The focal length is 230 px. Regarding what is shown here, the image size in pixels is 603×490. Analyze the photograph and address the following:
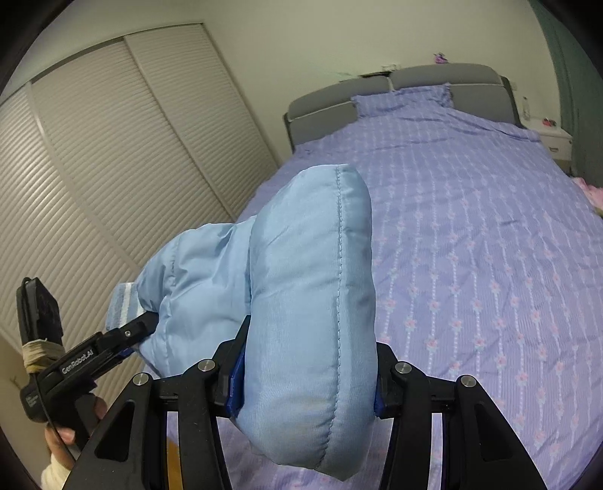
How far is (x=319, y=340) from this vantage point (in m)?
0.077

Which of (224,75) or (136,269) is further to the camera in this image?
(224,75)

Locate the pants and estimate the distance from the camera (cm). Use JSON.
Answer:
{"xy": [313, 294], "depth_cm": 8.6}

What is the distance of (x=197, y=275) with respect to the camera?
131mm

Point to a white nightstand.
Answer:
(556, 141)

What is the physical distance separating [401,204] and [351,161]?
1.742 ft

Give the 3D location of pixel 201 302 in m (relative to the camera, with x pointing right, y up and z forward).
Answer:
(-0.060, -0.025, 0.122)

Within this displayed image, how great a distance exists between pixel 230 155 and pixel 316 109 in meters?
0.837

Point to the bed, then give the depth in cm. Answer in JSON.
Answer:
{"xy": [490, 245], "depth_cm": 45.6}

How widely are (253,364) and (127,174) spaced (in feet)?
5.194

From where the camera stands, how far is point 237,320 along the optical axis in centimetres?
11.4

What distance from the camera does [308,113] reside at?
1.630m

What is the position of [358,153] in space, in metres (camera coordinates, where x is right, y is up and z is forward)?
(0.291, 0.574, 1.147)

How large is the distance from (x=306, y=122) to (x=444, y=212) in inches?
58.69

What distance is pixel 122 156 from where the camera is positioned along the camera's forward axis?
1017 millimetres

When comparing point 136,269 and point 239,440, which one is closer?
point 239,440

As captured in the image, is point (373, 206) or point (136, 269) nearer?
point (373, 206)

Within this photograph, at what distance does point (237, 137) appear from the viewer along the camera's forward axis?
1.881 meters

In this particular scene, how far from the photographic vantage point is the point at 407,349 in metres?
0.395

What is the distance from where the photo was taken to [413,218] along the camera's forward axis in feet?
2.085
